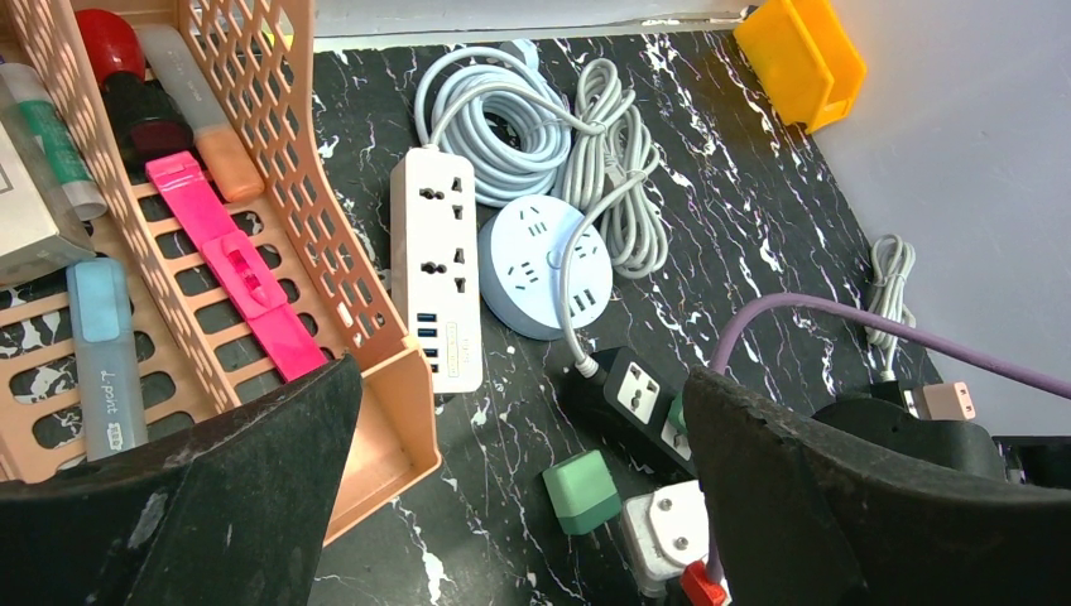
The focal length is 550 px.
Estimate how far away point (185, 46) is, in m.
0.326
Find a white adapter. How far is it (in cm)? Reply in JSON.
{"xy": [670, 530], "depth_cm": 25.3}
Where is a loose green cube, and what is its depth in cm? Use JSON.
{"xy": [582, 493], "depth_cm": 36.4}
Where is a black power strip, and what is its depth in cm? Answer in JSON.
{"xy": [632, 399], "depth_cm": 38.6}
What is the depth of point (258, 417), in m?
0.101
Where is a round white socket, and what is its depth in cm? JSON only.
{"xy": [546, 265], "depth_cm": 40.3}
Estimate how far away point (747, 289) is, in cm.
56.8
